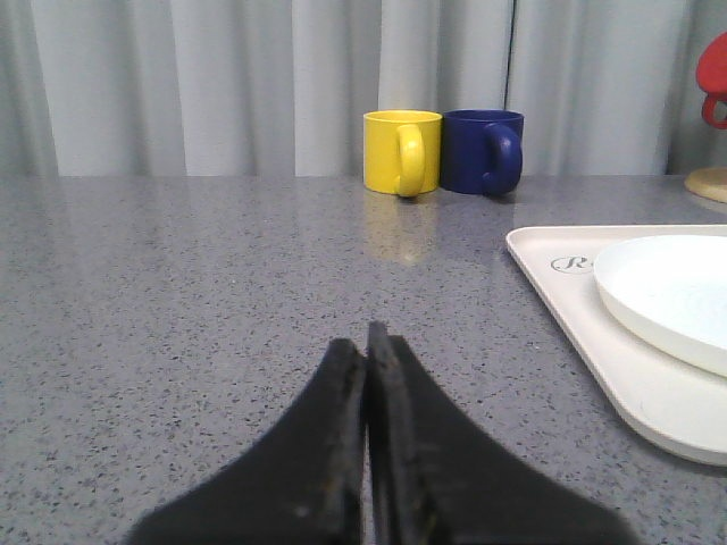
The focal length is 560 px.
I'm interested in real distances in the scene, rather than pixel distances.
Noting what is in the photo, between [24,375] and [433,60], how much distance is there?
540 millimetres

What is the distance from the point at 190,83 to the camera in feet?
2.192

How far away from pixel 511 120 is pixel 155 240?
373 millimetres

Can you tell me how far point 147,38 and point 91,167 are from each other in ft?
0.575

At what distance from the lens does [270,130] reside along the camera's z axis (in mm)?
713

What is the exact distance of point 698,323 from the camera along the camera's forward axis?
1.089 feet

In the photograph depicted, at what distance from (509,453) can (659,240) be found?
0.395 m

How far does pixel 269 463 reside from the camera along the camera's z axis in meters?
0.071

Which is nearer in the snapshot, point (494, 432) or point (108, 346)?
point (494, 432)

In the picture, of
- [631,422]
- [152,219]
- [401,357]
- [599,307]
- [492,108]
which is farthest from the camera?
[492,108]

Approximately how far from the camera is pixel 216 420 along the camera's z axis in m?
0.255

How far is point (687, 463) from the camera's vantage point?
22.8 centimetres

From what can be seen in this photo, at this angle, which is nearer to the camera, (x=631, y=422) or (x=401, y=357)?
(x=401, y=357)

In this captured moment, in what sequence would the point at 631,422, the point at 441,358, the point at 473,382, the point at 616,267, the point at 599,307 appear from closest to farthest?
the point at 631,422 < the point at 473,382 < the point at 441,358 < the point at 599,307 < the point at 616,267

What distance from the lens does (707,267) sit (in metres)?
0.403

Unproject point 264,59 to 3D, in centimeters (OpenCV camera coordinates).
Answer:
(-12.3, -22.9, 68.3)

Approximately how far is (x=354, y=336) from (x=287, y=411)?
238 mm

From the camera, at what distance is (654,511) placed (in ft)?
0.673

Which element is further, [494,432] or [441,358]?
[441,358]

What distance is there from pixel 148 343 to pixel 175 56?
45.3 centimetres

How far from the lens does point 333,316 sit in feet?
1.140

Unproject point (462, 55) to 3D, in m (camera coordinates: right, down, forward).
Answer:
(0.115, -0.225, 0.654)

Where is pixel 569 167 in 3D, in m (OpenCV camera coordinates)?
(0.259, -0.101, 0.707)
